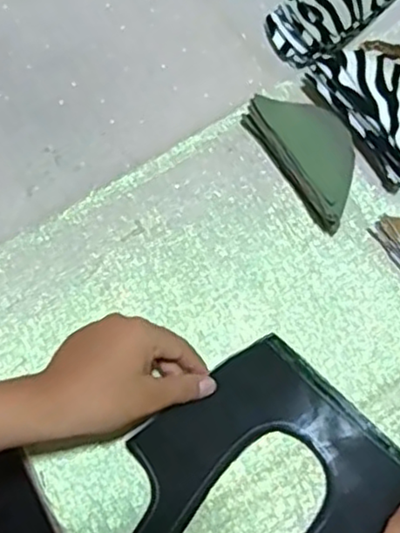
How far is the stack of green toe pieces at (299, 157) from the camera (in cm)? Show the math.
Edges: (251, 99), (341, 220)
Physical span ≈ 12.4 cm
Span in pixels = √((341 − 251)² + (220 − 99)²) = 151 px
Focal length ≈ 680 px
Distance from the camera = focal length × physical span / span in pixels = 680 × 12.4 / 151 = 55.8 cm
